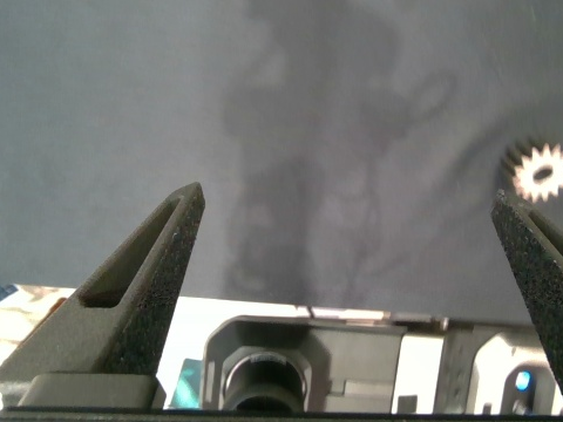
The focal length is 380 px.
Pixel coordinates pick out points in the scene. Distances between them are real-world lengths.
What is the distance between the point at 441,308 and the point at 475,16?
26.2 cm

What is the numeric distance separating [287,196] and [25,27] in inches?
8.09

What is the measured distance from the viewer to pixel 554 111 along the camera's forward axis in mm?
255

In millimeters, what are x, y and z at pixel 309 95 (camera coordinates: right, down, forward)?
(20, -81, 264)

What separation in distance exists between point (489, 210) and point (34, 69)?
0.35m

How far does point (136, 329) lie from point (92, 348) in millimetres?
11

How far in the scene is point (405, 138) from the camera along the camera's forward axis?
0.902 feet

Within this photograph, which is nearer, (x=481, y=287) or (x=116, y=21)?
(x=116, y=21)

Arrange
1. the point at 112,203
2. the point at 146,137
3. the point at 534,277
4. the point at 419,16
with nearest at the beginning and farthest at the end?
1. the point at 534,277
2. the point at 419,16
3. the point at 146,137
4. the point at 112,203

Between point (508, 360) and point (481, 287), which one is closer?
point (481, 287)

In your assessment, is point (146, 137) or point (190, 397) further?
point (190, 397)

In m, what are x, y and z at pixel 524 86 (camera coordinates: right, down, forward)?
(0.169, -0.087, 0.248)

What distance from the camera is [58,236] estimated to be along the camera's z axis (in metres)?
0.35

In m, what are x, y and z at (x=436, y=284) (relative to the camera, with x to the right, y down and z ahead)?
(0.148, 0.069, 0.348)

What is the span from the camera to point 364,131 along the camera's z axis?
27.5cm

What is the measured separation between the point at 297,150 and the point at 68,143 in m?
0.17

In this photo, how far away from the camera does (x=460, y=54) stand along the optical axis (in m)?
0.24

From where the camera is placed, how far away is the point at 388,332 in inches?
17.61

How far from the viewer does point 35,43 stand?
262 millimetres

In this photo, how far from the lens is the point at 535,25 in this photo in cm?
22.8

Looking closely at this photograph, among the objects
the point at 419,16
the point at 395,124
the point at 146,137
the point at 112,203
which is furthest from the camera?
the point at 112,203

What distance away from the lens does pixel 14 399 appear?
67 mm

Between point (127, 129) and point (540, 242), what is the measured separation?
274mm
